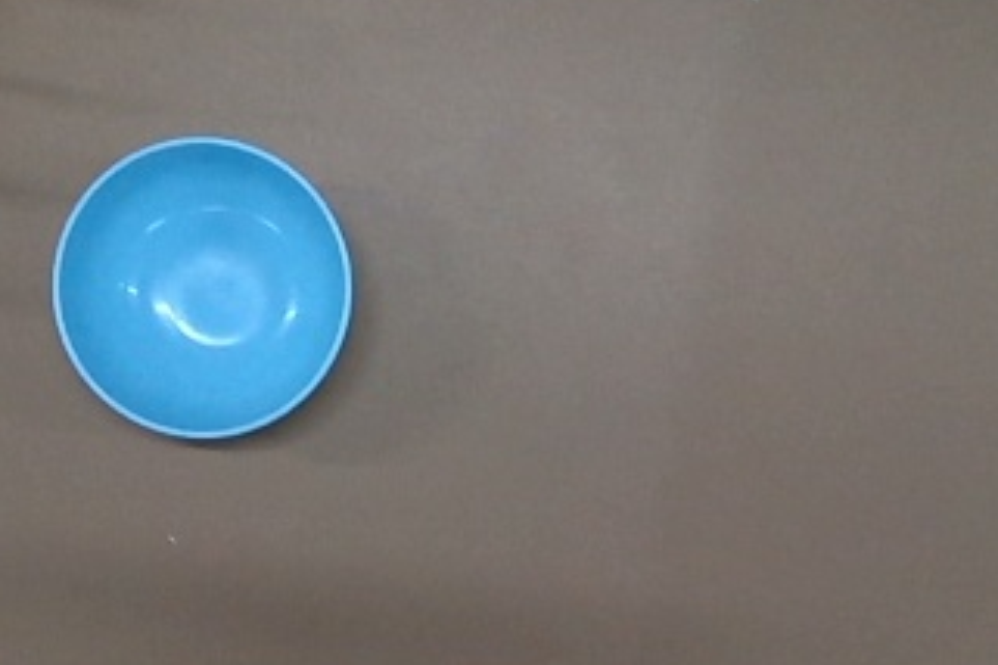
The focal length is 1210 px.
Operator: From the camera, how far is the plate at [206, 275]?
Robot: 574 mm or so.
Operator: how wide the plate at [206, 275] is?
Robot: About 133 mm.
